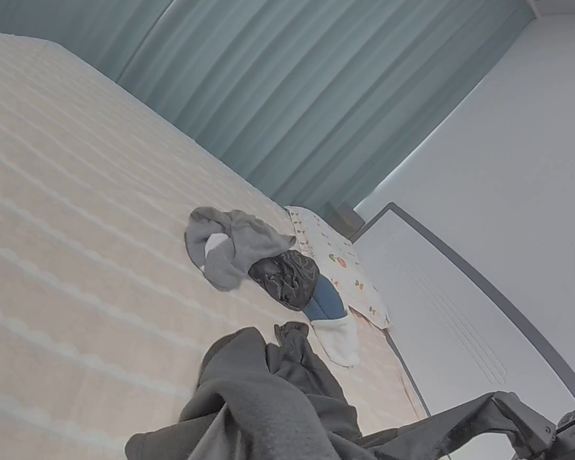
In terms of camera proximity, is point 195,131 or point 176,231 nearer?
point 176,231

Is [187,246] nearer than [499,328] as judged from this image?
Yes

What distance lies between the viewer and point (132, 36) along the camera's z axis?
123.1 cm

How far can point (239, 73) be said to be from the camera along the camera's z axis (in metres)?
1.44

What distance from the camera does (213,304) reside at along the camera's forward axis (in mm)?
443

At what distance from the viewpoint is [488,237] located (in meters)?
0.97

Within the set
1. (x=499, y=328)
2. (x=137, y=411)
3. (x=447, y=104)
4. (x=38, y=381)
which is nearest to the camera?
(x=38, y=381)

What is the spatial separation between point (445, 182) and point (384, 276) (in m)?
0.61

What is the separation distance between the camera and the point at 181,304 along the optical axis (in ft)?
1.26

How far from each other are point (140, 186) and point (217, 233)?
20.3 centimetres

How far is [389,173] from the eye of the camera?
182.8 centimetres

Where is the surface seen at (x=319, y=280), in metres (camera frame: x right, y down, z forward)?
(0.083, 0.129, 0.691)

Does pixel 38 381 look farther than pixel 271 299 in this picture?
No

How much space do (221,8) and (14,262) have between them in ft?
5.41

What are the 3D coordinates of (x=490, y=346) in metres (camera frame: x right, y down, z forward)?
(0.654, 0.348, 0.706)

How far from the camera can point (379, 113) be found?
1.64 meters

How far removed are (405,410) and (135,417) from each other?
2.516 feet

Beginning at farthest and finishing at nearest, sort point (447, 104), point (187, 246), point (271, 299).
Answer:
point (447, 104) → point (271, 299) → point (187, 246)

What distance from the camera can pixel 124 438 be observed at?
17.9 cm

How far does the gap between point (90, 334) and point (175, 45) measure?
1634 millimetres

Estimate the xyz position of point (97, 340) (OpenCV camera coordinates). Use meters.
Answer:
(-0.206, 0.118, 0.237)

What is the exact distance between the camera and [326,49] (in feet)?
4.72

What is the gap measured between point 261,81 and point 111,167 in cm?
121.9
